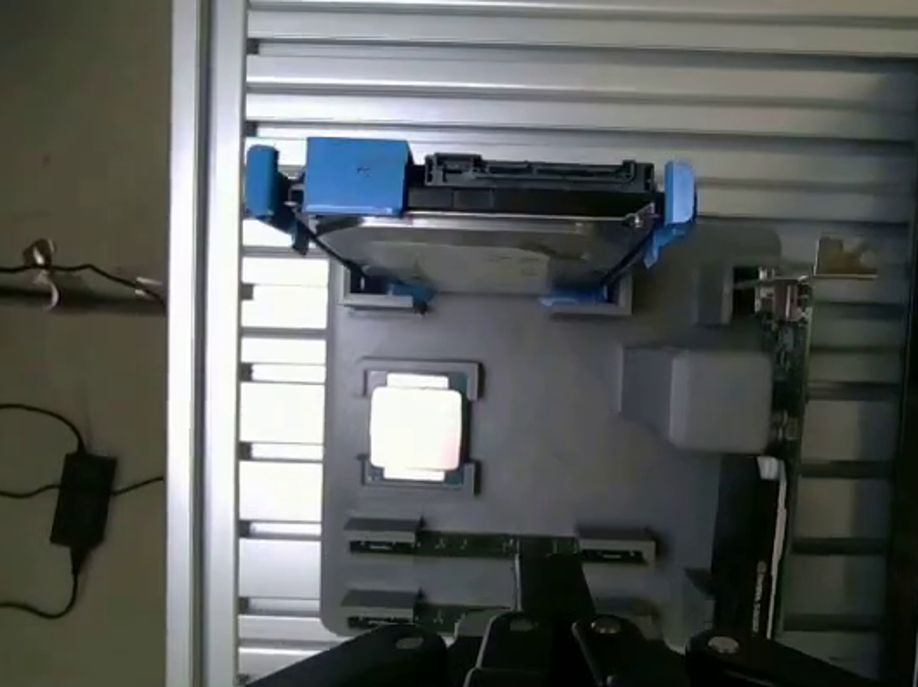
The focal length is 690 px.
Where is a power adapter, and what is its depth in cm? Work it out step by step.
Location: (85, 493)
Edge pixels: (71, 561), (92, 454)
Size in the image = sqrt((92 - 71)**2 + (561 - 454)**2) = 109 px
Physical size ~ 20.5 cm
Distance from the camera = focal length * physical size / size in the image = 690 * 20.5 / 109 = 129.8 cm
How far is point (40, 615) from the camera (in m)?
1.246
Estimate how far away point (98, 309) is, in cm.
120.7
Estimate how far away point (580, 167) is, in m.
0.181
